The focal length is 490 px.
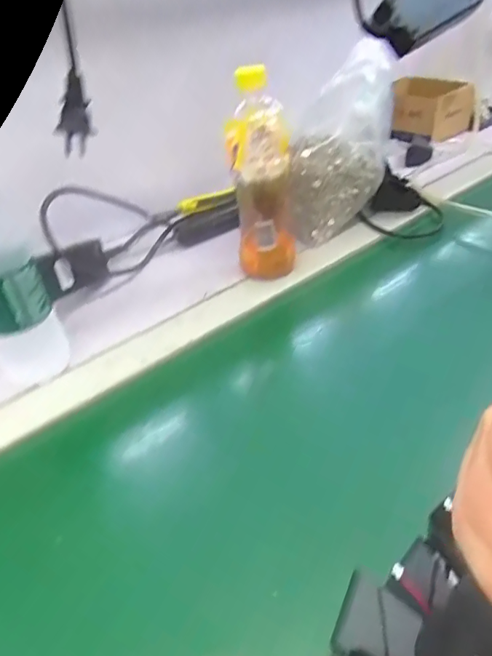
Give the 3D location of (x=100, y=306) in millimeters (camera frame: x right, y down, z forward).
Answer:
(-196, -29, 657)

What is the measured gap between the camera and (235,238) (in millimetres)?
635

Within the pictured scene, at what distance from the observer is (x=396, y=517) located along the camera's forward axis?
893 mm

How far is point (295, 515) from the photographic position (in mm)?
946

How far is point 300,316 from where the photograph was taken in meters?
0.770

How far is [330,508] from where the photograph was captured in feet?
3.044

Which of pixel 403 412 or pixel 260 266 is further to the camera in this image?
pixel 403 412

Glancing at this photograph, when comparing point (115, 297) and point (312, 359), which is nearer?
point (115, 297)

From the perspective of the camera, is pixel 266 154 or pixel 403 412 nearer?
pixel 266 154

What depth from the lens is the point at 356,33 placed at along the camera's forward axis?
1.764ft

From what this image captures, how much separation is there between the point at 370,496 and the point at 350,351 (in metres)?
0.290

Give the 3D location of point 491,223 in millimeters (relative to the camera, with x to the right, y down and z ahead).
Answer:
(302, -128, 597)

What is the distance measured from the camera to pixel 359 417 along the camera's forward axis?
34.15 inches

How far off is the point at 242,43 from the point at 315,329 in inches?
18.51

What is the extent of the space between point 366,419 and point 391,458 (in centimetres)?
8.5

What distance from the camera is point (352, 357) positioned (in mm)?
811

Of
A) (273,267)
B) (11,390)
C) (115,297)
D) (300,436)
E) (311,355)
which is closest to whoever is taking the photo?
(11,390)

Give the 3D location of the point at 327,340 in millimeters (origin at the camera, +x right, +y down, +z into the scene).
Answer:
(134, 20, 801)

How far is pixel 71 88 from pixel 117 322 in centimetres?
35.3

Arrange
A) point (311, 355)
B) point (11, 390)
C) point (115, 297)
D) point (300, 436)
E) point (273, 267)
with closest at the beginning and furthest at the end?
point (11, 390) < point (273, 267) < point (115, 297) < point (311, 355) < point (300, 436)

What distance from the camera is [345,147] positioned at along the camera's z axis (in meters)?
0.613

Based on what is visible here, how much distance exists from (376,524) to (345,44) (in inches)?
30.84

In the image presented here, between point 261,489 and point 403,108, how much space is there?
750 mm
